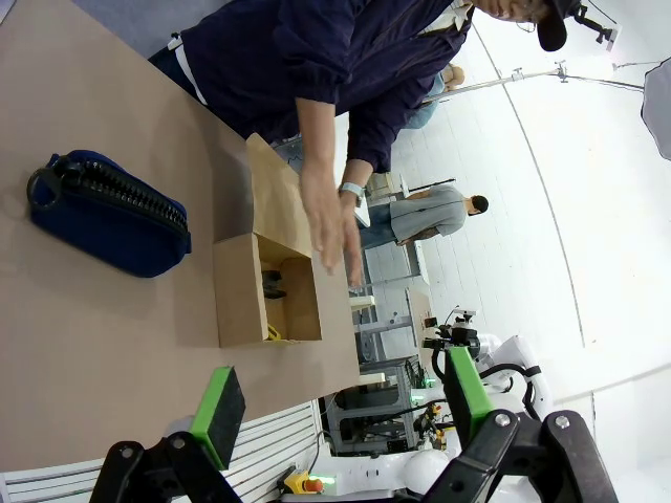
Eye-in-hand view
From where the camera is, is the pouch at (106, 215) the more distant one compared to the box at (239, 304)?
No
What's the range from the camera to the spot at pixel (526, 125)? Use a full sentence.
Measured from the camera, the spot at pixel (526, 125) is 420.7 centimetres away.
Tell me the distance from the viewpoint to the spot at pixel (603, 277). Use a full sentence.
In this image, the depth of the spot at pixel (603, 277) is roughly 348.8 centimetres.
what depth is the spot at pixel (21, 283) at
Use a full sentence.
The spot at pixel (21, 283) lies at roughly 29.3 centimetres from the camera.
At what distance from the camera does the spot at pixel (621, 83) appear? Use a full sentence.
The spot at pixel (621, 83) sits 331.4 centimetres from the camera.
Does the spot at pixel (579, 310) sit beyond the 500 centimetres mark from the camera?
No
